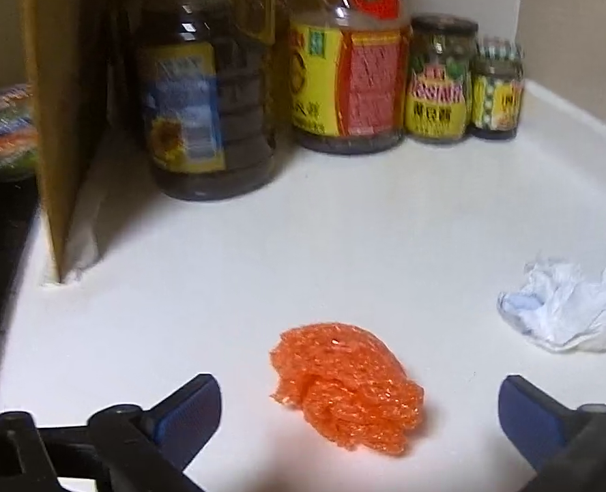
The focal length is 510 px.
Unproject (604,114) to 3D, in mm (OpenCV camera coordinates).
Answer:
(277, -126, 403)

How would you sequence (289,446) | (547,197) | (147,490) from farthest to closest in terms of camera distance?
(547,197) > (289,446) > (147,490)

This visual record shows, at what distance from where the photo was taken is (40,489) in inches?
2.54

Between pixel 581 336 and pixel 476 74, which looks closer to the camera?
pixel 581 336

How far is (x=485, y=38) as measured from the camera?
1.672ft

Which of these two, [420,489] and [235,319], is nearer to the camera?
[420,489]

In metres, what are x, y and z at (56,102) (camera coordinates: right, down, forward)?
(-0.166, -0.095, 0.303)

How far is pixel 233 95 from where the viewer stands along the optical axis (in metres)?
0.365

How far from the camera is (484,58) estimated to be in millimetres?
464

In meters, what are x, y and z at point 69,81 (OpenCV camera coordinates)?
(-0.175, -0.121, 0.337)

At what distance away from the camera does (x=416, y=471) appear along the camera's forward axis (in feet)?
0.677

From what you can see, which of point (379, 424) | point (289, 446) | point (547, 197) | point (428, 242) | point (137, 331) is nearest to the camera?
point (379, 424)

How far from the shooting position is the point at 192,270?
0.333 meters

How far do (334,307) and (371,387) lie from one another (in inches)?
4.05

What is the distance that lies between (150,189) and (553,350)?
13.30 inches

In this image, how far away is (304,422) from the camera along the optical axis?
9.17 inches

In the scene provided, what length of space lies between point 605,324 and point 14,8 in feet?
2.038

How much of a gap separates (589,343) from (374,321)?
0.412 ft

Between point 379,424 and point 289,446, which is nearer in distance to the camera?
point 379,424

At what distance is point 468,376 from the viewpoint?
25.1 cm

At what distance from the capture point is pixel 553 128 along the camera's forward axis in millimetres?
466

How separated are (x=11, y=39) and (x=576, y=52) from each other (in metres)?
0.606

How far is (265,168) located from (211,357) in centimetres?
19.5
